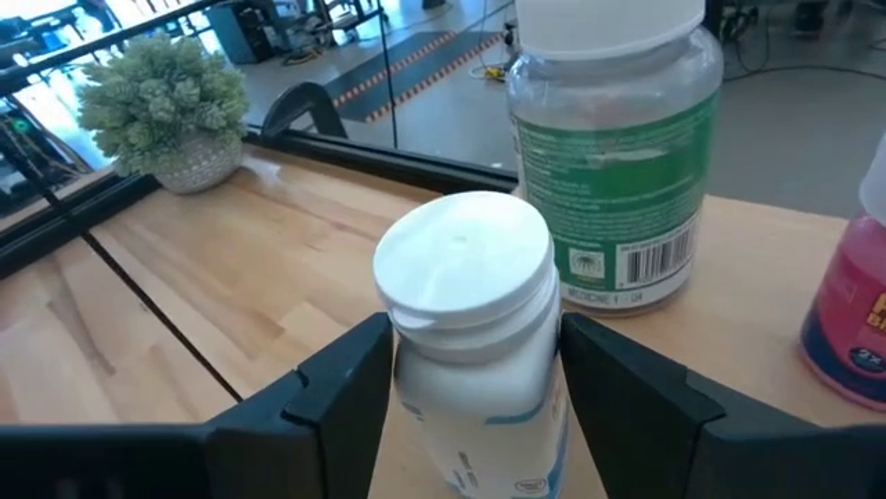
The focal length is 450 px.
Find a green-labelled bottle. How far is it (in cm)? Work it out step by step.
Position in the image: (618, 153)
Opposite edges: (517, 155), (709, 155)
Apparent span = 709 - 517 = 192 px
Real span ≈ 5.8 cm
Distance = focal length · real span / apparent span = 450 · 5.8 / 192 = 13.6 cm
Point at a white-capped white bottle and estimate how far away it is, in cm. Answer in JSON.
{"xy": [471, 319], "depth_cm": 8.5}
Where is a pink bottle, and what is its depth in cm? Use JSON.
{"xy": [852, 305], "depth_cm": 12.1}
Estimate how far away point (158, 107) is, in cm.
37.3
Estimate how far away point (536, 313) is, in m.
0.089
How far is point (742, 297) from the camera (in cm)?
16.6
